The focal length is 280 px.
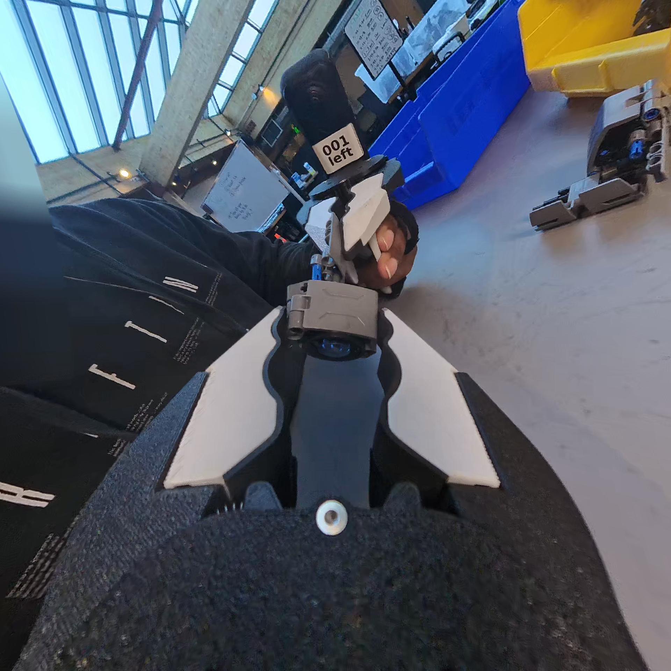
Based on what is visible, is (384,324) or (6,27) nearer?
(384,324)

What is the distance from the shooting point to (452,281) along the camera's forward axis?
262 mm

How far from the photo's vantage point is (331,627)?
40mm

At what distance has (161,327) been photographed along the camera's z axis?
0.266 m

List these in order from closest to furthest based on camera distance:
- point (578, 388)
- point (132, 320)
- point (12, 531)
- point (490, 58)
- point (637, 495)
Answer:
point (637, 495), point (578, 388), point (12, 531), point (132, 320), point (490, 58)

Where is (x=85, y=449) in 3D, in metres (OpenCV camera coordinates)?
(-0.175, 0.080, 0.197)

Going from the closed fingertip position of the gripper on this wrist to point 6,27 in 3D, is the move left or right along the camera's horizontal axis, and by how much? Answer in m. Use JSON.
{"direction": "left", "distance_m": 3.686}

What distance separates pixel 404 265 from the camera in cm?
26.6

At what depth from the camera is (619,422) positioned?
116 millimetres

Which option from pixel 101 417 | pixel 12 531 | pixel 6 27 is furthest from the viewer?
pixel 6 27

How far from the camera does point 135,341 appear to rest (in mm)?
248

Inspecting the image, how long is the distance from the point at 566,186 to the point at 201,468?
0.311m

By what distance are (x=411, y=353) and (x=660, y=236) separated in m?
0.164

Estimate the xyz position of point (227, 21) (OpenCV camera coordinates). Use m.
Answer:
(-1.445, -4.195, 3.761)

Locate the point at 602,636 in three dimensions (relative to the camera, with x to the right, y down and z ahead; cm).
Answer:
(4.0, 4.5, 4.2)

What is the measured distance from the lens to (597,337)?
141mm

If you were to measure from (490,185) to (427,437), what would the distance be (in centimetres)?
35.4

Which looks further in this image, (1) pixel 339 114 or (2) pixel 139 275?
(2) pixel 139 275

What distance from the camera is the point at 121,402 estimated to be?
0.225 meters

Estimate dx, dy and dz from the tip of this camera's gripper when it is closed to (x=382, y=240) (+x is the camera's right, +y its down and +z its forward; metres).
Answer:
(0.033, -0.052, 0.045)

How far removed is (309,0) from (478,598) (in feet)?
24.852

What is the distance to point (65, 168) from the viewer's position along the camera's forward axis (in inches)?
161.89

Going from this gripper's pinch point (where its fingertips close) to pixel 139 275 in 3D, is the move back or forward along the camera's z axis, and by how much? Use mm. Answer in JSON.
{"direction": "forward", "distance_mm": 127}

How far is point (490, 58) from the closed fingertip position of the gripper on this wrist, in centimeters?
45.6

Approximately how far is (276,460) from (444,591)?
0.043 m

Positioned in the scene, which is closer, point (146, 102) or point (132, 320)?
point (132, 320)

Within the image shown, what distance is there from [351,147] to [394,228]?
101 mm
